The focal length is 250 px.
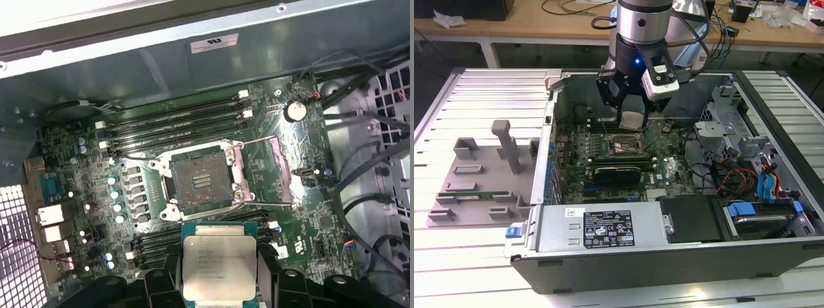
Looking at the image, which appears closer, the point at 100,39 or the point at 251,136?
the point at 100,39

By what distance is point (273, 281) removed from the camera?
0.367 ft

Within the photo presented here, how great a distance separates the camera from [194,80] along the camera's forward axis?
0.233m

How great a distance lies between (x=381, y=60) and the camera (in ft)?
0.856

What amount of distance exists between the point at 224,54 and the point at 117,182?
17.2cm

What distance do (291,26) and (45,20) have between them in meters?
0.273

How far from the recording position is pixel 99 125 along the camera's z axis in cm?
25.3

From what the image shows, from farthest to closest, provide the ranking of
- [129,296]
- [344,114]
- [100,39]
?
[344,114], [100,39], [129,296]

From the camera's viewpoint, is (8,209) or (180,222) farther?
(180,222)

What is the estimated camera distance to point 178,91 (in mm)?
256

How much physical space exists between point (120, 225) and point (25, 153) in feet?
0.373

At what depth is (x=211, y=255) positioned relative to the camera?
0.466 ft

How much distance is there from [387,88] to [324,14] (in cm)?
16.2

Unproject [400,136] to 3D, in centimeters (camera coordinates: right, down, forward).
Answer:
(20.0, -2.1, 25.7)

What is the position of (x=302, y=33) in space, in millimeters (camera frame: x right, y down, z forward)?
(67, -84, 171)

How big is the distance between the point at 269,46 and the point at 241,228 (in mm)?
130

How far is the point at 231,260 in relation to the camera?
142 mm

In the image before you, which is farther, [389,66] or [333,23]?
[389,66]

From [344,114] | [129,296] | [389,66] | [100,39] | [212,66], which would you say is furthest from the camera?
[344,114]

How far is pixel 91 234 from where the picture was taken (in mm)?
270

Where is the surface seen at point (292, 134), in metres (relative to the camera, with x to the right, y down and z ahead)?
(0.095, -0.025, 0.274)

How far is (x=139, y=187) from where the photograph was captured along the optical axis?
0.873 ft

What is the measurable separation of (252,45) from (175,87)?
0.088 metres
